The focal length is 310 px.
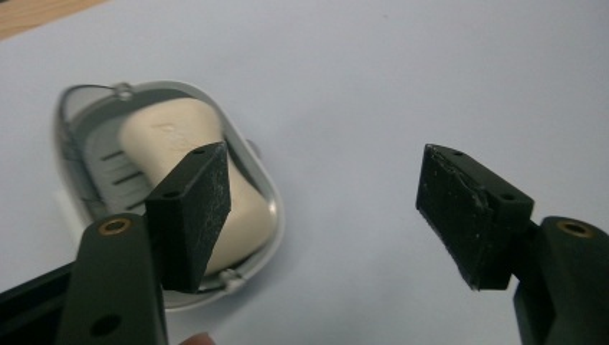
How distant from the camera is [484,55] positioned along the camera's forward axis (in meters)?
0.258

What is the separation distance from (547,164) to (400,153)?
4.46 inches

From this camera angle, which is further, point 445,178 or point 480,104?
point 480,104

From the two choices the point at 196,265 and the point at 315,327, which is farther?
the point at 315,327

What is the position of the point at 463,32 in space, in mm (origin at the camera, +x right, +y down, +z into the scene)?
(139, -121, 268)

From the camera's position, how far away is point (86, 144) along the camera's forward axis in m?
0.174

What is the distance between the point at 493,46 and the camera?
0.859ft

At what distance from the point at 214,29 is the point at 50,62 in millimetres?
119

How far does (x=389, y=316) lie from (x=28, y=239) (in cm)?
21.8

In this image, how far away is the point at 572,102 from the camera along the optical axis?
24.9 cm

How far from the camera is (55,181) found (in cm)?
19.3

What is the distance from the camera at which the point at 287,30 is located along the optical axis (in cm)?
25.3

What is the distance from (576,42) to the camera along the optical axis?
26.9 centimetres

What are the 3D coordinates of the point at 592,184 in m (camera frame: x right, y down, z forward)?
(0.213, 0.009, 0.227)

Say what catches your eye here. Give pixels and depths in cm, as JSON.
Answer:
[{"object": "soap bar", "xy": [170, 131], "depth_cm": 15.5}]

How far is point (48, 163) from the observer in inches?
7.74

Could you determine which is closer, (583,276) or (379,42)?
(583,276)

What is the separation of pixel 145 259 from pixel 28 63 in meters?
0.247
